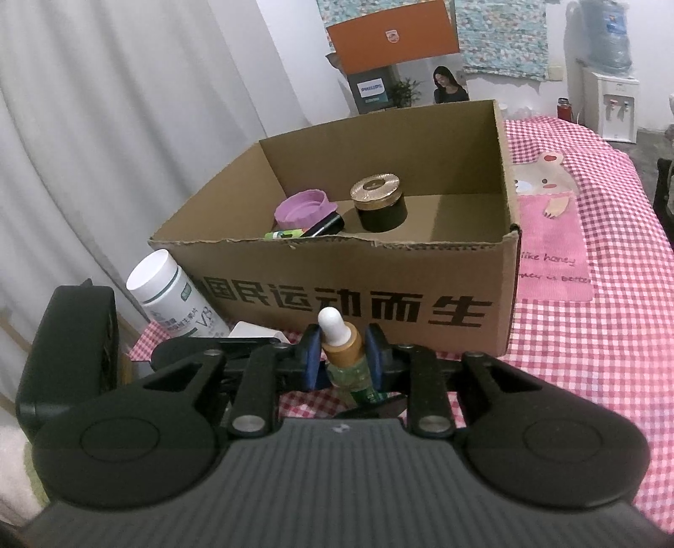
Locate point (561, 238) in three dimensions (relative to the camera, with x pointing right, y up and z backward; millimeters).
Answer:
(206, 22, -244)

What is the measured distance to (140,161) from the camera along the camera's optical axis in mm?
1046

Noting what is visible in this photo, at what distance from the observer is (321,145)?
1.245 ft

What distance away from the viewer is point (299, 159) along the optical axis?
40.4cm

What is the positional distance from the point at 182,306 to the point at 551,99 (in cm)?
194.2

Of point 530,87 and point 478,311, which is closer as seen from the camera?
point 478,311

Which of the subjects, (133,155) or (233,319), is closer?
(233,319)

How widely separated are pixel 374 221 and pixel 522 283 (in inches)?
6.97

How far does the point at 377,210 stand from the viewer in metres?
0.34

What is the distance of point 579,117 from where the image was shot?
1254mm

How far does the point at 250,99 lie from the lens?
4.765 ft

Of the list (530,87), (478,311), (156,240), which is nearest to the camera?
(478,311)

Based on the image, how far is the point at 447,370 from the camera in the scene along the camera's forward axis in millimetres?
84

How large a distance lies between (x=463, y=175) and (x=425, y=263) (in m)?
0.23

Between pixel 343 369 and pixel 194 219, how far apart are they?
0.27 metres

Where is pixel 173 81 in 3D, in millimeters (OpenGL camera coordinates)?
(-749, 799, -1073)

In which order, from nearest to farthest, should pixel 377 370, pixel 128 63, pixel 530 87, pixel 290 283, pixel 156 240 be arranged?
pixel 377 370
pixel 290 283
pixel 156 240
pixel 128 63
pixel 530 87

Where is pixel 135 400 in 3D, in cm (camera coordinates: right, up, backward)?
(-4.7, -3.1, -5.4)

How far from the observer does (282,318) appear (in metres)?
0.25

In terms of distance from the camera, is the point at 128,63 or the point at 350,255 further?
the point at 128,63

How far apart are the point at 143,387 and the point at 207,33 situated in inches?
66.52

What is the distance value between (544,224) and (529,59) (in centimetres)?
162.7

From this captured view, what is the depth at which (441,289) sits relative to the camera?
15.7cm
